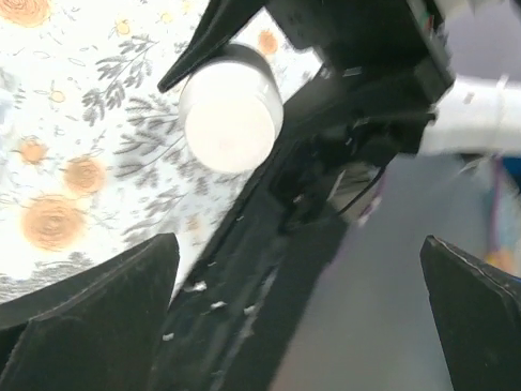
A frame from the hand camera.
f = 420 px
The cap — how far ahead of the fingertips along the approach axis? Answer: 57 mm
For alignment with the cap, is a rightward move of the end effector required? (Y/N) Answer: N
